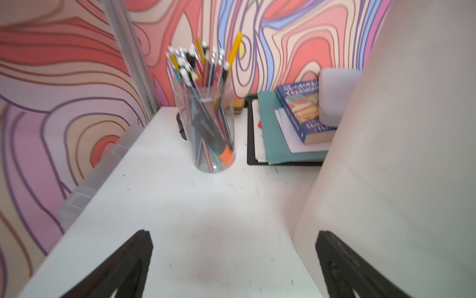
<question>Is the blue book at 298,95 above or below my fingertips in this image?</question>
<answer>The blue book at 298,95 appears above the fingertips in the image.</answer>
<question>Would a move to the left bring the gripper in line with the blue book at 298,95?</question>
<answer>no</answer>
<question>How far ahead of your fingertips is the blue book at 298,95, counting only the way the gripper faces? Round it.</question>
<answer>34 centimetres more.</answer>
